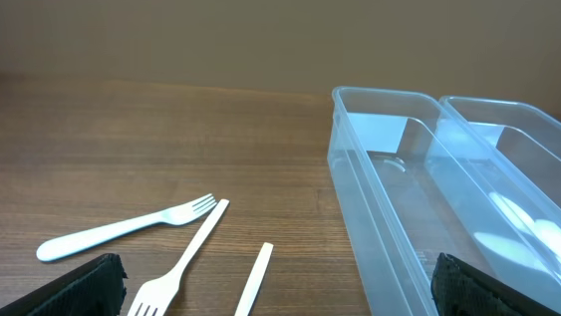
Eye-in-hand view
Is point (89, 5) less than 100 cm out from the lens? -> yes
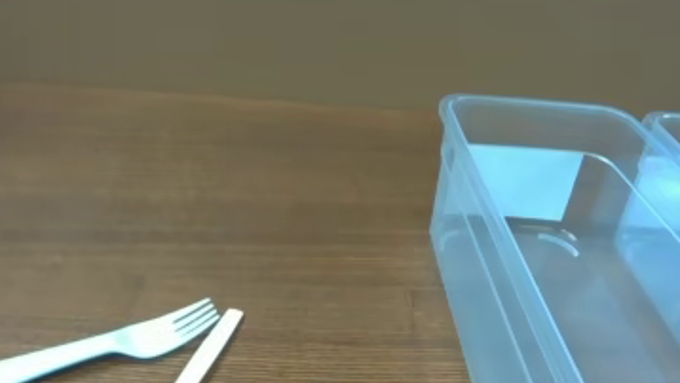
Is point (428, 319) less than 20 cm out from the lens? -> no
